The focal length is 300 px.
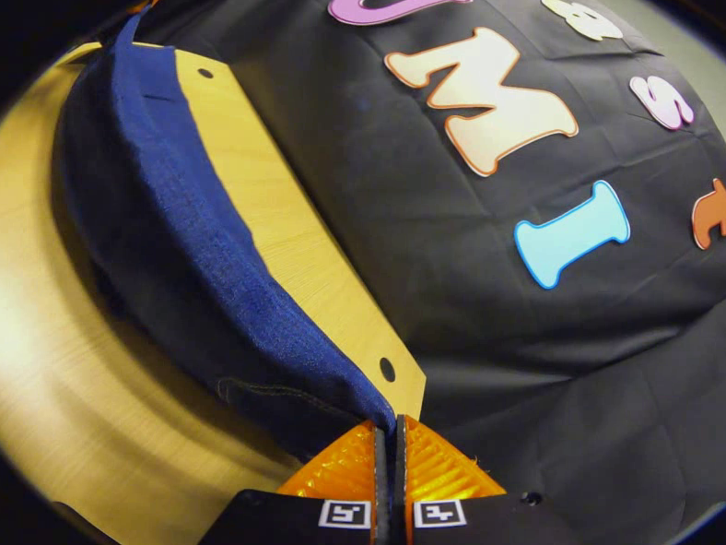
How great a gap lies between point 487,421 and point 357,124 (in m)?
0.96

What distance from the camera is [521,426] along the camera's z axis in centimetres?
65.1

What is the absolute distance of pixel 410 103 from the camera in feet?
1.59

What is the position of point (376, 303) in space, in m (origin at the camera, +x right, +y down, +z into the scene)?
(0.031, 0.083, 0.684)

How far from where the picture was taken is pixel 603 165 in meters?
0.44

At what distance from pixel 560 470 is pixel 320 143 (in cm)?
107.1

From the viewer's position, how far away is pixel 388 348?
0.63 meters

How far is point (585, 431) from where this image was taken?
1.671 ft

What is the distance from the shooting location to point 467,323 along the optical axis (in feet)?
2.13

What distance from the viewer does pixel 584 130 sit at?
42.2cm

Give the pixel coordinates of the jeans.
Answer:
[189, 230]

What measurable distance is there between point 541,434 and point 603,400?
8.48 inches

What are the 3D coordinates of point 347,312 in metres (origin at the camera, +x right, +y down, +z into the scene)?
(-0.029, 0.084, 0.548)

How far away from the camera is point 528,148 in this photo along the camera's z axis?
469 millimetres

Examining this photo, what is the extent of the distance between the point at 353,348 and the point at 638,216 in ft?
2.42

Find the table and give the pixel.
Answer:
(78, 386)

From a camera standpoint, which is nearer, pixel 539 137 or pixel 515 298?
pixel 539 137

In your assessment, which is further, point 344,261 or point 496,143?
point 344,261
